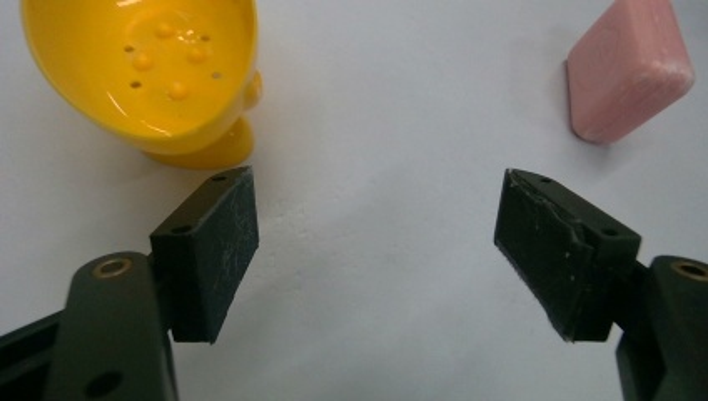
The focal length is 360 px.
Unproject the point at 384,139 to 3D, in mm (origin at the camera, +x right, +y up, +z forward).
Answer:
(16, 31, 185)

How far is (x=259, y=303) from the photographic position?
137 millimetres

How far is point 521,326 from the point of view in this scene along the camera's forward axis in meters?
0.15

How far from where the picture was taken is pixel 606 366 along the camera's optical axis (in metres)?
0.15

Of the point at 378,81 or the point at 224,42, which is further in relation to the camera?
the point at 378,81

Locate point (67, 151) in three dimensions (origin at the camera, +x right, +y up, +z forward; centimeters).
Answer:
(-11.9, 2.1, 14.9)

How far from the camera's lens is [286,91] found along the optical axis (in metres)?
0.19

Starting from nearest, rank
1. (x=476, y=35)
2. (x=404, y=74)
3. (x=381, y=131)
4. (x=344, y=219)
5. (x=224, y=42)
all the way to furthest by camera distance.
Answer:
(x=224, y=42), (x=344, y=219), (x=381, y=131), (x=404, y=74), (x=476, y=35)

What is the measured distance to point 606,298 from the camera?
0.07m

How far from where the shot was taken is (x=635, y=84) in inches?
6.90

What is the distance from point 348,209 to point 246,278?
0.170ft

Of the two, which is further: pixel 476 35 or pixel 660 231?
pixel 476 35

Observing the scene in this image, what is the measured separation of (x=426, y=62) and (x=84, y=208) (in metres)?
0.19

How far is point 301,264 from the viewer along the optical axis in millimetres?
146

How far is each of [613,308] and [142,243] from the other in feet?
0.49

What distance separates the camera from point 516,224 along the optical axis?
0.10 m

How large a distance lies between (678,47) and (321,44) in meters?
0.18
